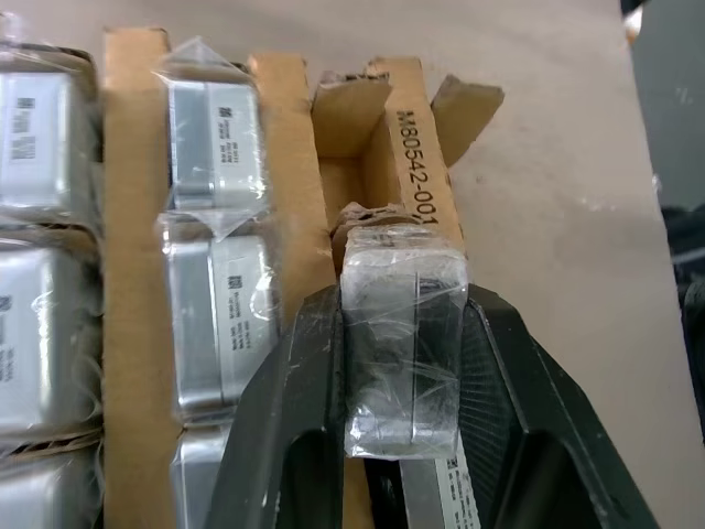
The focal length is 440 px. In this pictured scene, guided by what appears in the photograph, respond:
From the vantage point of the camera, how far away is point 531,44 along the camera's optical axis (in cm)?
23.3

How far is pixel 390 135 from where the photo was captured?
0.476 ft

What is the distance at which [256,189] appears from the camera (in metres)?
0.112

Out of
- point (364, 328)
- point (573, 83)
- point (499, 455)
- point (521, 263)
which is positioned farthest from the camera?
point (573, 83)

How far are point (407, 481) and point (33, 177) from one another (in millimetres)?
109

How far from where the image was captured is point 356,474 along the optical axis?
9.9 cm

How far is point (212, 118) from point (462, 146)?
3.85 inches

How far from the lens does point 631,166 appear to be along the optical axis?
0.224 meters

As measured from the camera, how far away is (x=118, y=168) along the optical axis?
11.3 centimetres

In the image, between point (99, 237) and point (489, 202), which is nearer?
point (99, 237)

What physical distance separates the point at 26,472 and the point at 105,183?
0.067m

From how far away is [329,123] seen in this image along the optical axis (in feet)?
0.489

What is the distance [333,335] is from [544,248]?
0.144 metres

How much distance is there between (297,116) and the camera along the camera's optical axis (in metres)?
0.134

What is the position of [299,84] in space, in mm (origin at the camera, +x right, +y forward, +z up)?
(-18, 138, 58)

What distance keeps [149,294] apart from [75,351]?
1.9cm

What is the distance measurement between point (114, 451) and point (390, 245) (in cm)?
7.2

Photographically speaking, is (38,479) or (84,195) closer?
(38,479)

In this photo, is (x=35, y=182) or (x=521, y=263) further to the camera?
(x=521, y=263)

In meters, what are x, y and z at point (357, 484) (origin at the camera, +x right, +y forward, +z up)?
(0.000, 0.098, -0.050)

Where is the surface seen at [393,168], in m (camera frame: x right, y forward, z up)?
(0.012, 0.143, 0.032)

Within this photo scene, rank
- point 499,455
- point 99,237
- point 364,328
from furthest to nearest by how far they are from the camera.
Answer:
point 99,237 → point 364,328 → point 499,455

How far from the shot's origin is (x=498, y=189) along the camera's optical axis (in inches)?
7.62
